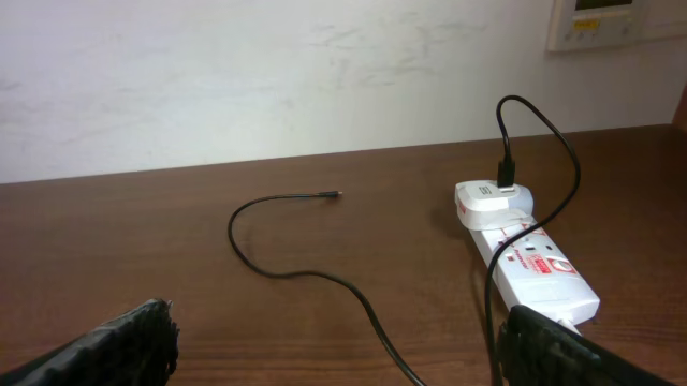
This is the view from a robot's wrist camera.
Query: Which side of centre would the socket at pixel column 532, row 263 appear on in a copy of this photo wrongly mirrored left-to-right twice, left or right?
Result: right
Query: If the photo were rotated 90 degrees clockwise, which would be further right: the socket at pixel column 532, row 263 or the charger at pixel column 494, row 202?
Result: the charger
